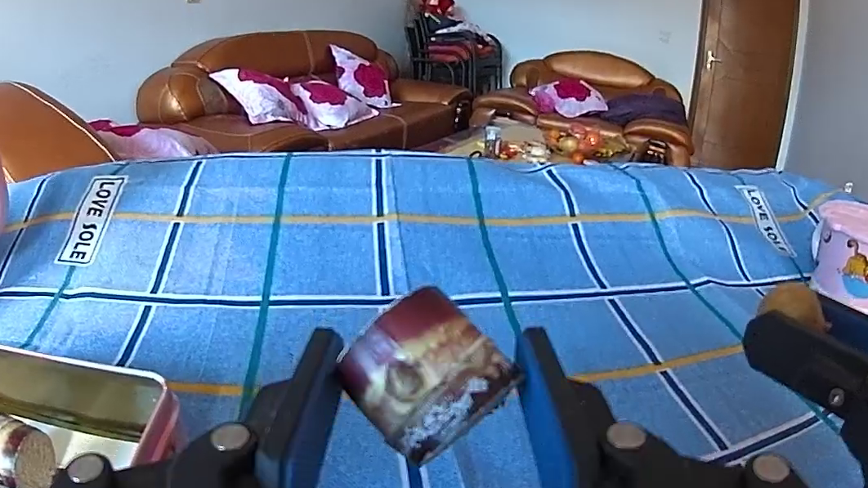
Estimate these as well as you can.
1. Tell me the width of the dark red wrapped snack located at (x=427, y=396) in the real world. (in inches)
Probably around 1.2 in.
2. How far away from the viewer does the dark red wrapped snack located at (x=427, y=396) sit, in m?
Roughly 0.095 m.
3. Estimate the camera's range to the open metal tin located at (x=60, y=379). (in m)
Close to 0.172 m.
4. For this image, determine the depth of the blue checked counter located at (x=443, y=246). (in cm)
That's 36.1 cm.
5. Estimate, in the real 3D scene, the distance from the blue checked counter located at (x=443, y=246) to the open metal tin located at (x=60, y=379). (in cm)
Approximately 26.5 cm.
